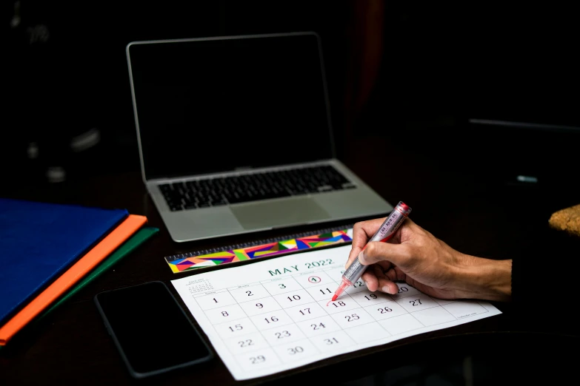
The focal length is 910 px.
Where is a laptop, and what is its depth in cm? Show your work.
Pixel: (239, 136)
Opposite edges: (126, 52), (370, 216)
Size in pixels = √((370 − 126)² + (216 − 52)²) = 294 px
Real size ≈ 39.2 cm
Depth = focal length × real size / size in pixels = 910 × 39.2 / 294 = 121.3 cm
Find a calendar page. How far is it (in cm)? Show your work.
Pixel: (304, 311)
Opposite edges: (189, 309), (500, 311)
Size in pixels = √((500 − 189)² + (311 − 309)²) = 311 px
Real size ≈ 31.4 cm
Depth = focal length × real size / size in pixels = 910 × 31.4 / 311 = 91.9 cm
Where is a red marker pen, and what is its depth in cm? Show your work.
Pixel: (377, 236)
Opposite edges: (331, 301), (406, 205)
Size in pixels = √((406 − 331)² + (301 − 205)²) = 122 px
Real size ≈ 12.8 cm
Depth = focal length × real size / size in pixels = 910 × 12.8 / 122 = 95.5 cm
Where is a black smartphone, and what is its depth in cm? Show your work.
Pixel: (151, 330)
Opposite edges: (101, 293), (200, 362)
Size in pixels = √((200 − 101)² + (362 − 293)²) = 121 px
Real size ≈ 11.6 cm
Depth = focal length × real size / size in pixels = 910 × 11.6 / 121 = 87.2 cm
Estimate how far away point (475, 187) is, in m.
1.24
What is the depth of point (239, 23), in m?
1.52
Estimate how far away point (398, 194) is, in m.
1.21
